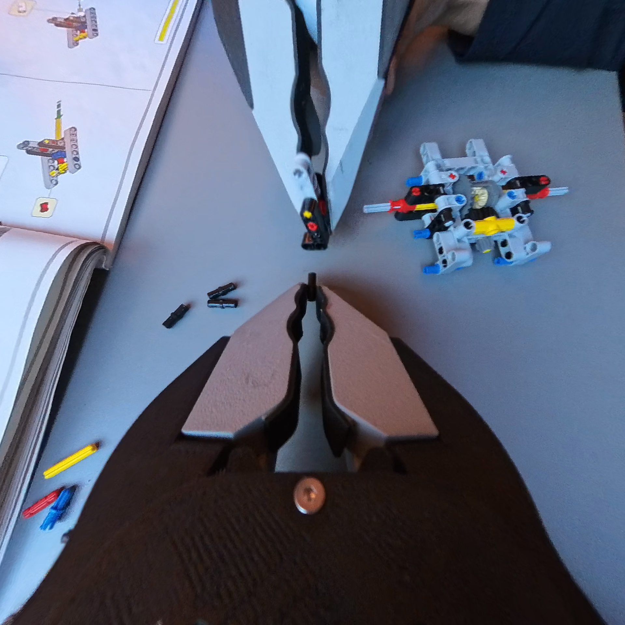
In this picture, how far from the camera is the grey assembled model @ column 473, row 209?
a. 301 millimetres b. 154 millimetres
b
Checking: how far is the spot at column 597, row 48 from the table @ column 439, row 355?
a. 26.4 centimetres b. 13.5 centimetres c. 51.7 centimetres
a
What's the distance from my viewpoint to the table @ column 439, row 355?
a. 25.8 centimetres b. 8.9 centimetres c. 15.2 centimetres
c
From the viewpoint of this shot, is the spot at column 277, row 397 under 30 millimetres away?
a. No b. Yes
a
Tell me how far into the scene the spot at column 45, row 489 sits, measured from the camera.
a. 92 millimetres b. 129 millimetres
b
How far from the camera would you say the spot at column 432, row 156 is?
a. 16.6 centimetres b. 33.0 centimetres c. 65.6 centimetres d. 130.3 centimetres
a
